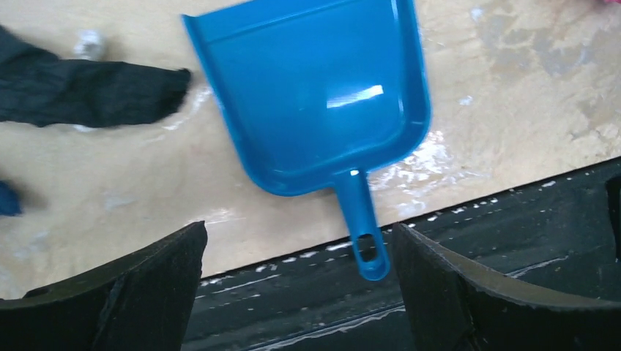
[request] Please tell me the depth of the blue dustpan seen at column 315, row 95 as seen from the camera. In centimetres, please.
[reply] 19.8 centimetres.
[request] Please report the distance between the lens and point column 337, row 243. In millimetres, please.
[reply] 223 millimetres.
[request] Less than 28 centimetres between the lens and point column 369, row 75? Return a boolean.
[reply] True
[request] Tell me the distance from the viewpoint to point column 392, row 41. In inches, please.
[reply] 7.7 inches.
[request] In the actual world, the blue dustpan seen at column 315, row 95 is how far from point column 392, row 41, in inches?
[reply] 2.3 inches.
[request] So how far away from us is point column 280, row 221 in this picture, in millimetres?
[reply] 215 millimetres.
